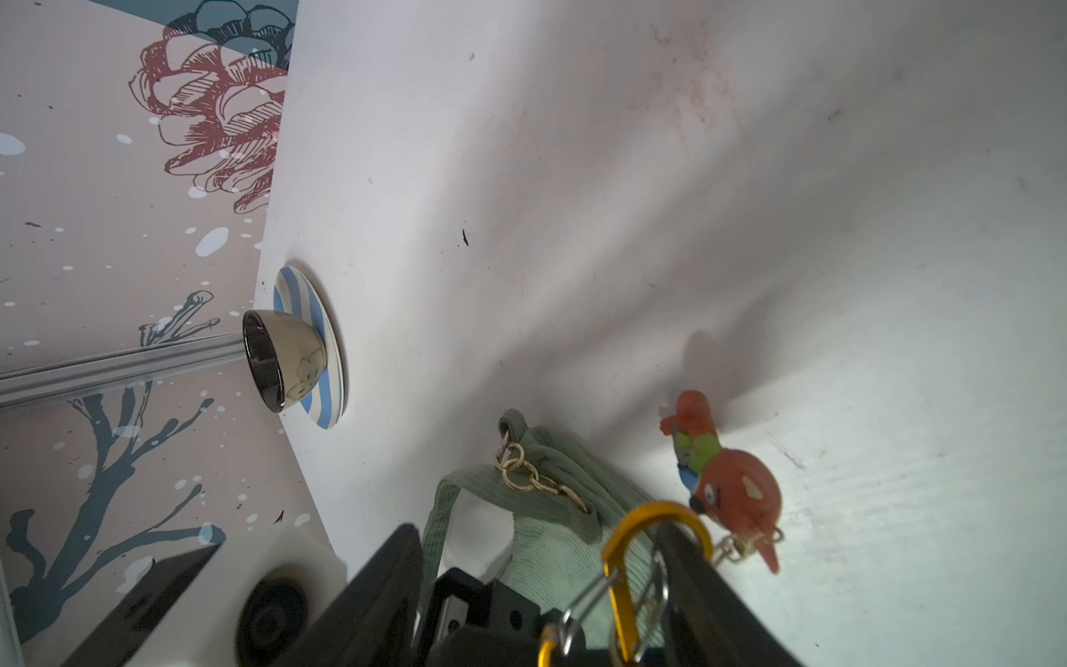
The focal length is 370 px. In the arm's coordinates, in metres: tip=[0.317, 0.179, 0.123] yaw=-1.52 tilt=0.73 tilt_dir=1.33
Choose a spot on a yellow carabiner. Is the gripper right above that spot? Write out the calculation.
Yellow carabiner: pixel (661, 510)
Going straight down, the gripper lands at: (694, 393)
Gap right in the picture: about 0.017 m, ignoring height (the point only appears left of the landing spot because of the viewpoint)
Gap up in the picture: about -0.005 m
Picture right, in the arm's axes = (cos(yaw), sin(yaw)) = (cos(-1.52), sin(-1.52)) = (0.051, -0.999)
Picture up, in the arm's axes = (-sin(yaw), cos(yaw)) = (0.999, 0.051)
Move = gap right * picture right + gap up * picture up = 0.017 * (0.051, -0.999) + (-0.005) * (0.999, 0.051) = (-0.004, -0.017) m
Goal = tip + move = (0.317, 0.179) + (-0.004, -0.017) = (0.313, 0.162) m
Length of the move = sqrt((-0.004)^2 + (-0.017)^2) = 0.017 m
Lined up (within 0.02 m)? 0.017 < 0.02, so yes
